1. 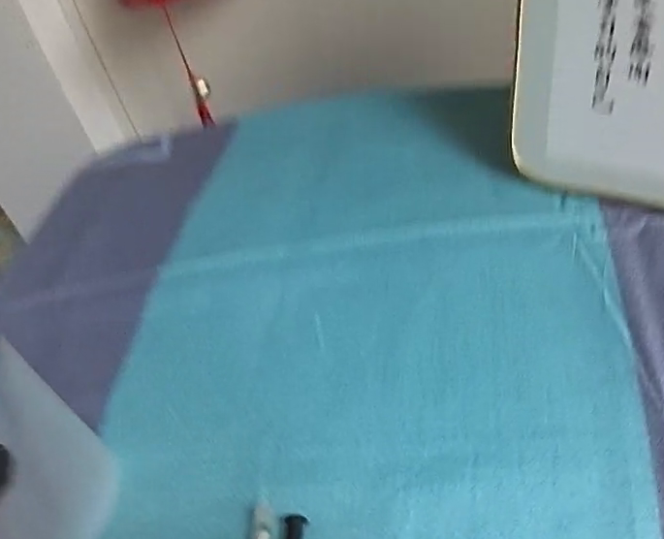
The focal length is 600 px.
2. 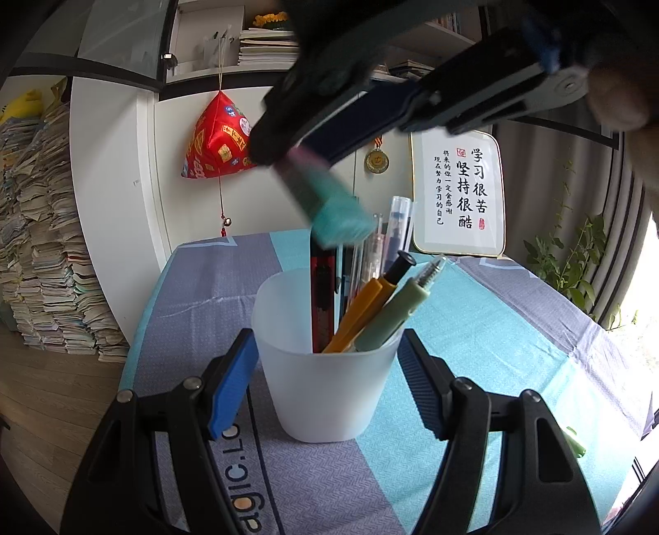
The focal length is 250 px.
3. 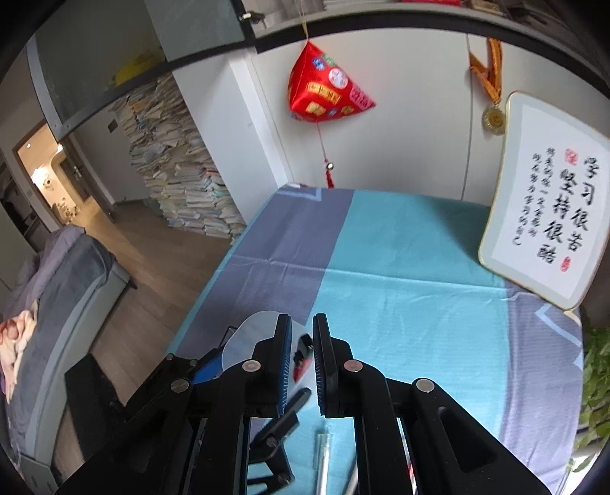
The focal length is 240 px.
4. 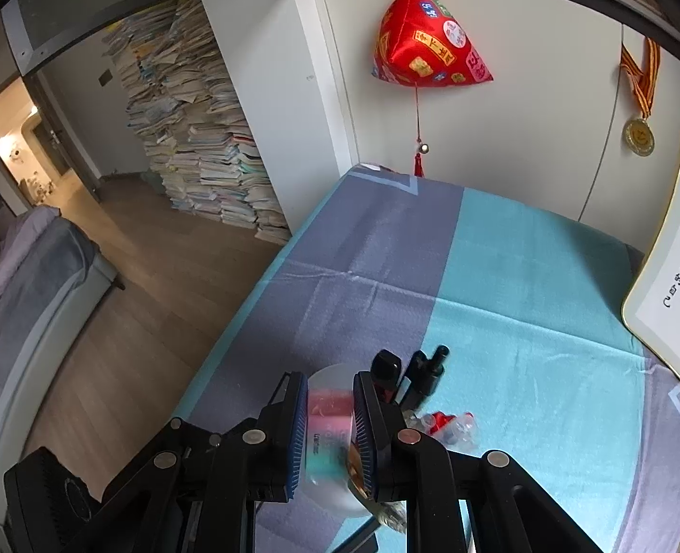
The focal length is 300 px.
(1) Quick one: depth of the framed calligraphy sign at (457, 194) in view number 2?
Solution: Its depth is about 38.3 cm.
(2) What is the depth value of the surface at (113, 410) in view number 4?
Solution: Roughly 76.5 cm.
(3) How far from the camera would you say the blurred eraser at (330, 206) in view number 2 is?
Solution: About 6.8 cm.
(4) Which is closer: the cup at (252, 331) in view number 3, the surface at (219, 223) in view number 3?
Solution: The cup at (252, 331) in view number 3, I think.
